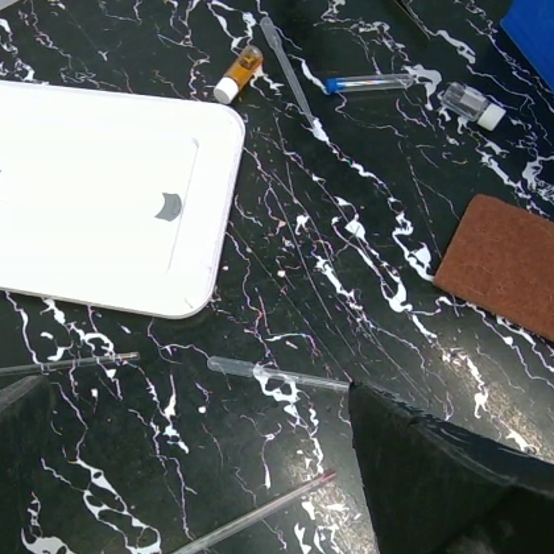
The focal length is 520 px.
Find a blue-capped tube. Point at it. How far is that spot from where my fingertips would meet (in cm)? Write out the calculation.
Where the fingertips would meet: pixel (197, 388), depth ≈ 14.9 cm
Blue-capped tube: pixel (367, 82), depth ≈ 50.7 cm
Forward = object depth - fingertip depth = 50.7 - 14.9 = 35.8 cm
Right of the fingertips ≈ 16.4 cm
Down from the fingertips ≈ -25.7 cm
Straight-line distance = √(forward² + right² + down²) = √(35.8² + 16.4² + (-25.7)²) = 47.0 cm
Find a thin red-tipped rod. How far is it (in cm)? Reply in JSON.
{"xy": [215, 534], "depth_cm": 38.4}
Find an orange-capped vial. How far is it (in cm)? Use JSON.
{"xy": [236, 73], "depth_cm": 50.8}
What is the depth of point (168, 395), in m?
0.422
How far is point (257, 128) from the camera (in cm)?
50.1
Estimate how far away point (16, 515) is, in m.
0.123
